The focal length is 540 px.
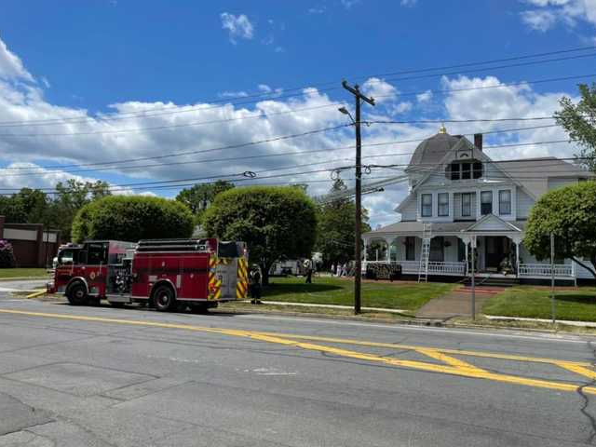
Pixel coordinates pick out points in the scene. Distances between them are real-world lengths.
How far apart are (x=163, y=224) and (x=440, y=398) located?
97.8 ft

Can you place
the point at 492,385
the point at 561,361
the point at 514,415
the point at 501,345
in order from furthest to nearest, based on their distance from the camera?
the point at 501,345 → the point at 561,361 → the point at 492,385 → the point at 514,415

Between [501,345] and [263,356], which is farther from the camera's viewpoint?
[501,345]

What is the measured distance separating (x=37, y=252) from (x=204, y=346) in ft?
196

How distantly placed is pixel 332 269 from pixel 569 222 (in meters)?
40.7

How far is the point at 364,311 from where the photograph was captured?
69.9 feet

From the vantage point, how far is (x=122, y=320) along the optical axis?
1646 cm

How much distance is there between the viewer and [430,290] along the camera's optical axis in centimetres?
2854

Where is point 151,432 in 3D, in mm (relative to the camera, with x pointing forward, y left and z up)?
(5563, 1504, -2145)

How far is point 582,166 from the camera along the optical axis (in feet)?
140

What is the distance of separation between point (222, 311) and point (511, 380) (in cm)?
1516

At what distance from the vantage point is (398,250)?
127 ft

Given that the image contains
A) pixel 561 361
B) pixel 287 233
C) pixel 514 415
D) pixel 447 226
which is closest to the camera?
pixel 514 415

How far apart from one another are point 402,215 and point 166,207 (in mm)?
17070

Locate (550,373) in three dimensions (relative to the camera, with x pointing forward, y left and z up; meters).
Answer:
(8.79, -4.13, -2.46)

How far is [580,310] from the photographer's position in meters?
19.5

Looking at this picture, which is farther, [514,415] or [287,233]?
[287,233]

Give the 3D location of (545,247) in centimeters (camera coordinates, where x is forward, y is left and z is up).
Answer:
(2250, -1034, -99)

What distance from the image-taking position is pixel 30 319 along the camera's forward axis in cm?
1630

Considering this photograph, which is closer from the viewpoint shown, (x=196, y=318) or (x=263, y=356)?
(x=263, y=356)

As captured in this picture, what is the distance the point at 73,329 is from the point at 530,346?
1131cm

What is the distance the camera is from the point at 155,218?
113 ft

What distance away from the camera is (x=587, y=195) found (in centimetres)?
2168
